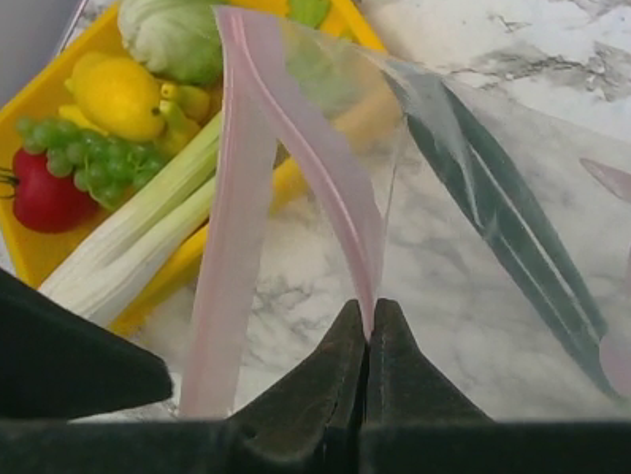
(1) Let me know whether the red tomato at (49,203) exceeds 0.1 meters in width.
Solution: No.
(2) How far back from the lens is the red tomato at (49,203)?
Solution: Roughly 0.534 meters.
